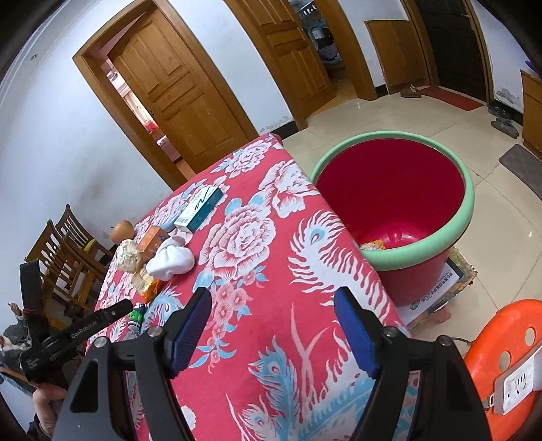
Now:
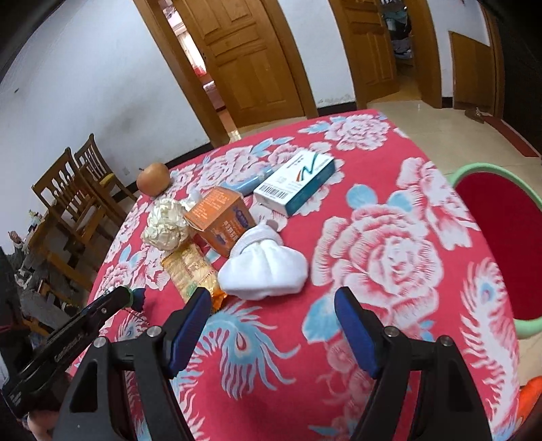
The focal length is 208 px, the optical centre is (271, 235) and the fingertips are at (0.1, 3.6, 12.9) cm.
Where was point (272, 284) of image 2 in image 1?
[168, 266]
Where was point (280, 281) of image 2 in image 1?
[173, 263]
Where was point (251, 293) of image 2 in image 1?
[162, 274]
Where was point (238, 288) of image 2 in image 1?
[154, 271]
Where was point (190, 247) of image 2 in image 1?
[143, 266]
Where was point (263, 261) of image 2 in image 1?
[165, 256]
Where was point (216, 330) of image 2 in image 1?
[157, 306]
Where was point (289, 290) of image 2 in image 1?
[182, 269]
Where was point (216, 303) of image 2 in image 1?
[155, 289]
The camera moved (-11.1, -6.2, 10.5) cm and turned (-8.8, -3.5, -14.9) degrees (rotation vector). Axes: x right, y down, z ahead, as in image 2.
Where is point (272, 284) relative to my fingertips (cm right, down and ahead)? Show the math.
Match in image 1: (168, 266)
Lens distortion: too large to triangulate
Depth ≈ 13.2 cm
Right of the camera = (x - centre x) · depth / focal length = (272 - 271) · 13.2 / 208 = 0.1 cm
Down from the camera = (y - centre y) · depth / focal length = (284 - 235) · 13.2 / 208 = 3.1 cm
From the fingertips = (right, down, depth) - fingertips = (0.1, 3.1, 13.2) - (0.1, 3.6, 12.9) = (0.0, -0.5, 0.3) cm
Between the fingers? yes
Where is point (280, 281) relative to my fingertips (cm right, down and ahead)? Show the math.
Match in image 1: (173, 263)
Lens distortion: too large to triangulate
Depth ≈ 13.4 cm
Right of the camera = (x - centre x) · depth / focal length = (280 - 271) · 13.4 / 208 = 0.6 cm
Down from the camera = (y - centre y) · depth / focal length = (281 - 235) · 13.4 / 208 = 3.0 cm
From the fingertips = (right, down, depth) - fingertips = (0.6, 3.0, 13.4) - (0.1, 3.6, 12.9) = (0.5, -0.6, 0.5) cm
Between the fingers? maybe
